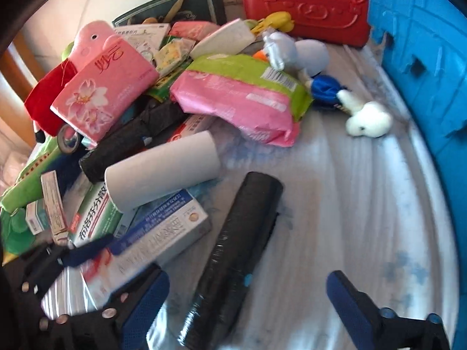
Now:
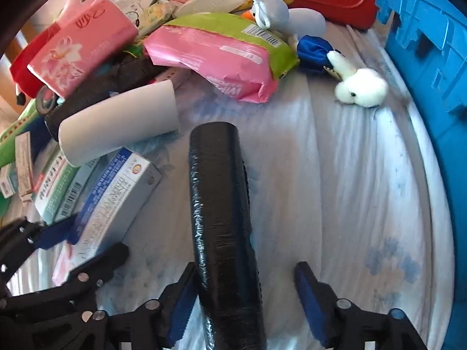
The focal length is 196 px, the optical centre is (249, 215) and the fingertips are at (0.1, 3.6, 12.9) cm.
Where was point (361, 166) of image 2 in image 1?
[373, 194]
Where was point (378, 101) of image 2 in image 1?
[384, 131]
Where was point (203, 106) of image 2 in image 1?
[235, 150]
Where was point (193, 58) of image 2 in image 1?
[225, 108]
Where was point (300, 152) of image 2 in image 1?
[323, 189]
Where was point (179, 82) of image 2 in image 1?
[207, 126]
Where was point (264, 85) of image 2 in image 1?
[290, 132]
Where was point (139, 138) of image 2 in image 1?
[186, 185]
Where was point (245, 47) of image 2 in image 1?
[268, 94]
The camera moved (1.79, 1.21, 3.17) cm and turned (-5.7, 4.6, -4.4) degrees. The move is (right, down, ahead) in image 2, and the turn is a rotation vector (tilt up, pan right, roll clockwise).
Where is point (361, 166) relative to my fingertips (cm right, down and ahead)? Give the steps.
Match in image 1: (373, 194)
Lens distortion: too large to triangulate
Depth ≈ 13.6 cm
Right of the camera ≈ 9.1 cm
Down from the camera ≈ -3.9 cm
Offset = (right, down, depth) − fingertips = (9.1, -3.9, 13.6) − (0.1, 3.6, 12.9) = (9.0, -7.5, 0.7) cm
Between the fingers? no
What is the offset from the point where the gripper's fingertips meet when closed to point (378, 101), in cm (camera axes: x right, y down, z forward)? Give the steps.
Match in image 1: (384, 131)
Lens distortion: too large to triangulate
Depth ≈ 14.2 cm
Right of the camera ≈ 13.2 cm
Down from the camera ≈ -11.7 cm
Offset = (right, down, depth) − fingertips = (13.2, -11.7, 14.2) − (0.1, 3.6, 12.9) = (13.1, -15.3, 1.3) cm
Between the fingers? no
